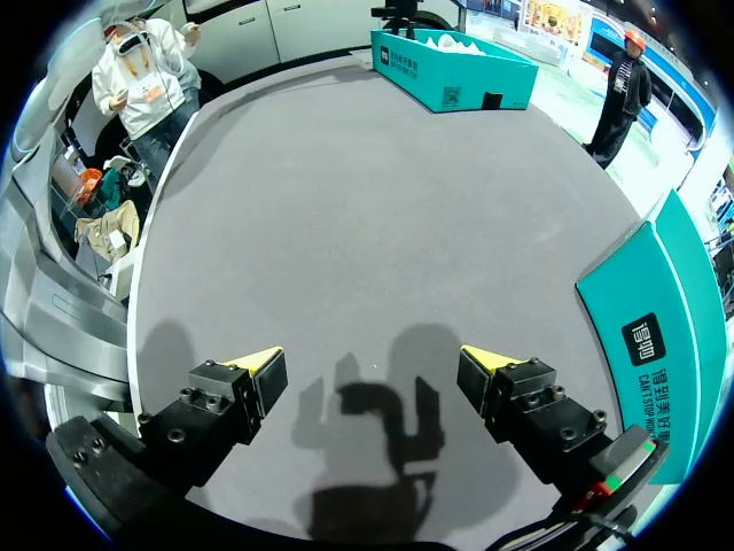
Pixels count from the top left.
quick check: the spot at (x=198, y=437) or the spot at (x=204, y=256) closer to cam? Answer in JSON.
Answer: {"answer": "spot at (x=198, y=437)"}
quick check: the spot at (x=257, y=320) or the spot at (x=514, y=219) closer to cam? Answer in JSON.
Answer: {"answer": "spot at (x=257, y=320)"}
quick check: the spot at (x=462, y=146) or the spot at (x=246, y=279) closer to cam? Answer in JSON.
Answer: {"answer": "spot at (x=246, y=279)"}
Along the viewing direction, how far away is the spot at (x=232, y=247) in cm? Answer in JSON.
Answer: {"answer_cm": 28.6}
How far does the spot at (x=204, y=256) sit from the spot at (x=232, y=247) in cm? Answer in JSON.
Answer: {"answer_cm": 5.0}
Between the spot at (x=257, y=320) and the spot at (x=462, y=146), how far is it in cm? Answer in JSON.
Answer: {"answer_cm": 39.6}
